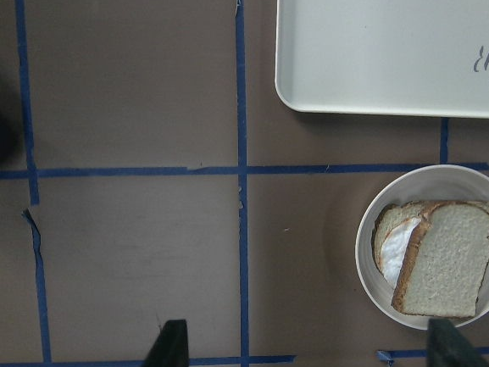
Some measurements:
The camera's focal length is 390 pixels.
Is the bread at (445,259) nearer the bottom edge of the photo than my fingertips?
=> Nope
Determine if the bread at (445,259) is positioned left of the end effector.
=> Nope
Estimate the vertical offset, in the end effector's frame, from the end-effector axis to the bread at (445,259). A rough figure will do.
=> 0.06 m down
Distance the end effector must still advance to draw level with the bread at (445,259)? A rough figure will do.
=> Roughly 0.29 m
